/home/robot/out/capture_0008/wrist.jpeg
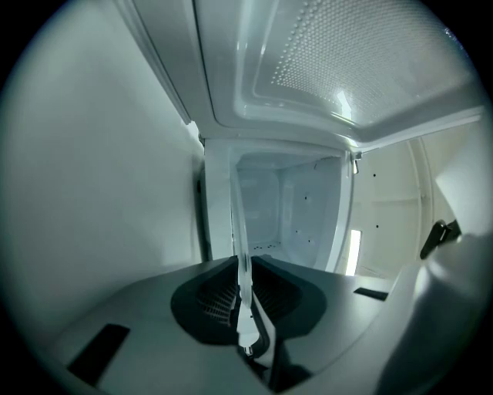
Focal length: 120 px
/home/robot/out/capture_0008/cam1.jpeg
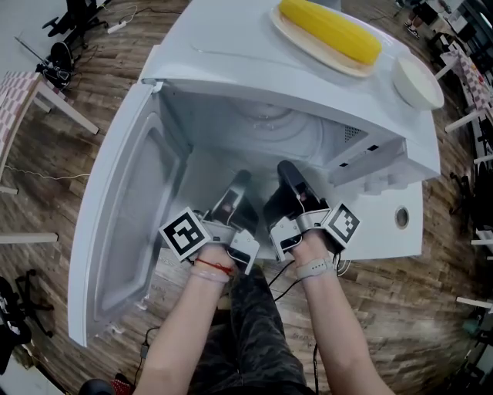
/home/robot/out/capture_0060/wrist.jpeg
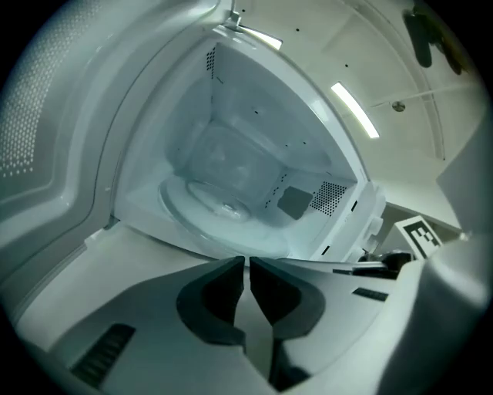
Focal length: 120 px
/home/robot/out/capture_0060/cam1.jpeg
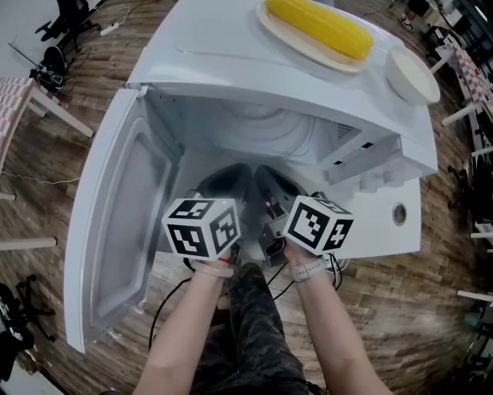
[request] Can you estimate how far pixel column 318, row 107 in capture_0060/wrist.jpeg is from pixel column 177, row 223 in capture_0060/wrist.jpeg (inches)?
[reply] Just about 7.8 inches.
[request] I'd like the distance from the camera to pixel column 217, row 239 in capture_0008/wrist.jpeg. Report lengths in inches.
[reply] The camera is 5.4 inches from pixel column 217, row 239 in capture_0008/wrist.jpeg.
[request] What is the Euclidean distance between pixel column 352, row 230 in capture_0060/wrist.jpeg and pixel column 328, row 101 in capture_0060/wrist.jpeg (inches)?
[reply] It comes to 8.7 inches.
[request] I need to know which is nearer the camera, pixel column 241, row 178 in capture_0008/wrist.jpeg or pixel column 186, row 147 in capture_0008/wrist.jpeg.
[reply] It's pixel column 186, row 147 in capture_0008/wrist.jpeg.
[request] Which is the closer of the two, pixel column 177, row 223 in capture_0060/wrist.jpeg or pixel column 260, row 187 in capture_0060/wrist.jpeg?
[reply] Pixel column 177, row 223 in capture_0060/wrist.jpeg.
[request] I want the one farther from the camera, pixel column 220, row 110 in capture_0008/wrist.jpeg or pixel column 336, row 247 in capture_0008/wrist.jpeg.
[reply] Pixel column 336, row 247 in capture_0008/wrist.jpeg, it's more distant.
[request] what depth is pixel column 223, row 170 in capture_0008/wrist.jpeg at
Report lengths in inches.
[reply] That's 5.1 inches.
